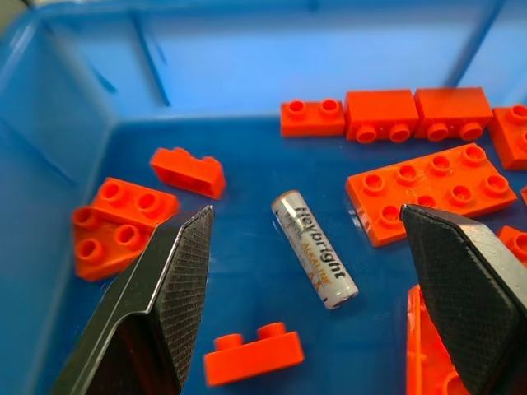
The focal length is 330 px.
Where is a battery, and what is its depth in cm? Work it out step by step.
Location: (314, 260)
Edge pixels: (281, 196), (343, 300)
Apparent size = sqrt((343 - 281)**2 + (300 - 196)**2) = 121 px
True size ~ 5.0 cm
Depth = focal length * true size / apparent size = 330 * 5.0 / 121 = 13.6 cm
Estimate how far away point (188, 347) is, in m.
0.071
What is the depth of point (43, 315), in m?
0.123
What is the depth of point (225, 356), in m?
0.109
